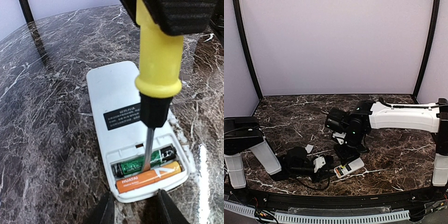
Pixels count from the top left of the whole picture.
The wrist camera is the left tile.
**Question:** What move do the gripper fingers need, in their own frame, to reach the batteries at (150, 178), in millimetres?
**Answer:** 9 millimetres to the right, 12 millimetres up, 6 millimetres forward

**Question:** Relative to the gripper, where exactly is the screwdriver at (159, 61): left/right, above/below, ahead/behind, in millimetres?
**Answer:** 7 millimetres to the right, 82 millimetres up, 8 millimetres back

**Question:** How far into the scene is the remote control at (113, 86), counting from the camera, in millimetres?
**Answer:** 140 millimetres

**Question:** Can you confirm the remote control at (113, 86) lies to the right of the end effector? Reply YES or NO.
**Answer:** NO

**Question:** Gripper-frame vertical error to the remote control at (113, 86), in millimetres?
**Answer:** 52 millimetres up

